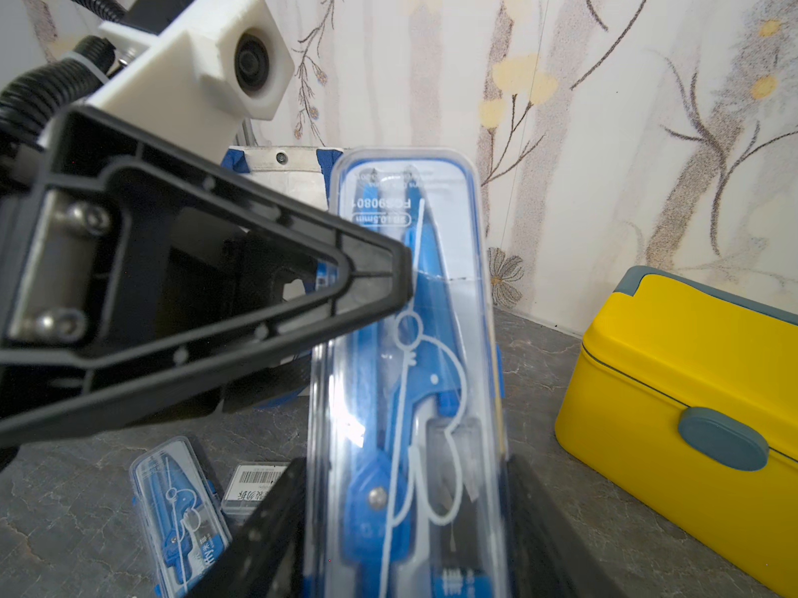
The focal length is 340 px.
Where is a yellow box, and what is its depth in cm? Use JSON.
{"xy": [683, 347], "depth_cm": 26.3}
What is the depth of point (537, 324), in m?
0.54
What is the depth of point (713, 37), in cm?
33.7
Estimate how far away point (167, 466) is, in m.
0.32
